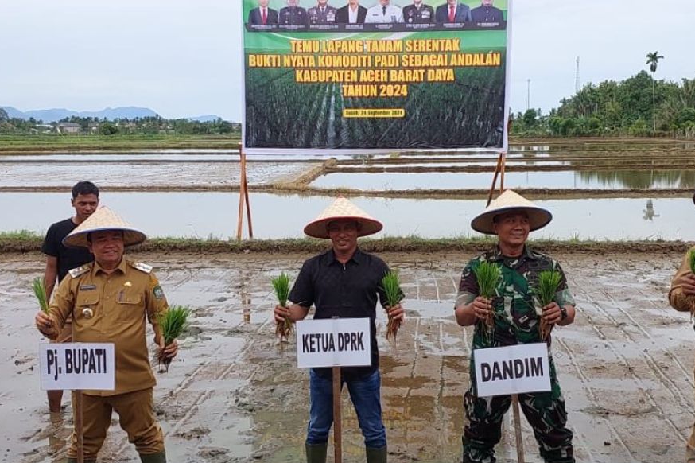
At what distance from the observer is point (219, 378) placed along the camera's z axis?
587 cm

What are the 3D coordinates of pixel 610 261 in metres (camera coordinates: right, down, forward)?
(3.52, 0.40, 10.08)

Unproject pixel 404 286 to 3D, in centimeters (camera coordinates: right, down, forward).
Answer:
(66, 64, 891)

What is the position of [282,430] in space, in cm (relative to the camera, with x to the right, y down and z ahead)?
(-40, 125, 481)

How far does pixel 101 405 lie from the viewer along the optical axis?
12.9ft

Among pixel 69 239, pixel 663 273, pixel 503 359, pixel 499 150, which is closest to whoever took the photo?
pixel 503 359

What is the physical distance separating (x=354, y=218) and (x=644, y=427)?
2.34 metres

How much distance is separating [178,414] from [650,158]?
25.3 metres

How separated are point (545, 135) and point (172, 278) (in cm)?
4762

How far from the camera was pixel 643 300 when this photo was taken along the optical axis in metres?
7.92

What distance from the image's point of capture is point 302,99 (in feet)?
36.8

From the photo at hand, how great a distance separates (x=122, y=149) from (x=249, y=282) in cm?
3408

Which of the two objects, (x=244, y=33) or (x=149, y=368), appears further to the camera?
(x=244, y=33)

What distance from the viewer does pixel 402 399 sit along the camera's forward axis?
5283 mm

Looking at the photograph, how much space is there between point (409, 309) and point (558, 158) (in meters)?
22.8

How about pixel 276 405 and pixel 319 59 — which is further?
pixel 319 59

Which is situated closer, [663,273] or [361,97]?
[663,273]

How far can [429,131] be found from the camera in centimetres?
1107

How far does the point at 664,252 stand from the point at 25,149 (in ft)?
119

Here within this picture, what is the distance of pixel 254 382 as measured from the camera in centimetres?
576

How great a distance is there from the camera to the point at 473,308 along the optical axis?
3.51 metres

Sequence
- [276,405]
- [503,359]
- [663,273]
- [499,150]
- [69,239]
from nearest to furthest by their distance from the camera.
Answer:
[503,359] → [69,239] → [276,405] → [663,273] → [499,150]

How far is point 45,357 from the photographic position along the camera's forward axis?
3707 millimetres
